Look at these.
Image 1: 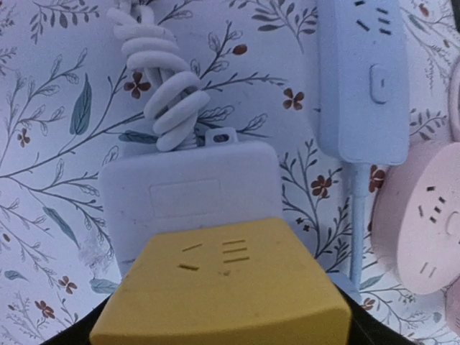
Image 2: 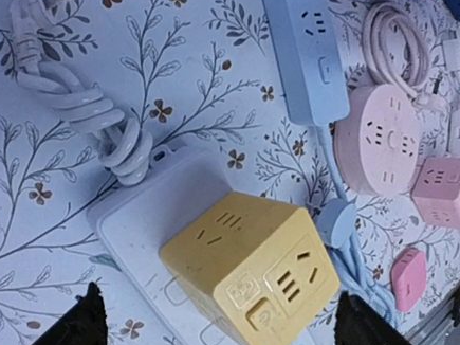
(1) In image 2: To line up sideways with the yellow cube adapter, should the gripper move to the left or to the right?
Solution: right
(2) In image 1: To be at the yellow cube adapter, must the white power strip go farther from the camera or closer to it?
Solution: closer
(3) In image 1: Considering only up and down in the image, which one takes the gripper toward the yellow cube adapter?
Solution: up
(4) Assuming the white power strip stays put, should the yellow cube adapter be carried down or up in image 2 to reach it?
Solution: up
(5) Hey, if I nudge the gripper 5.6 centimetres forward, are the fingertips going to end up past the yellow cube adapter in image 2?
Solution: yep
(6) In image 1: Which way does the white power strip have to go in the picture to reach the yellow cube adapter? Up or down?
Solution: down
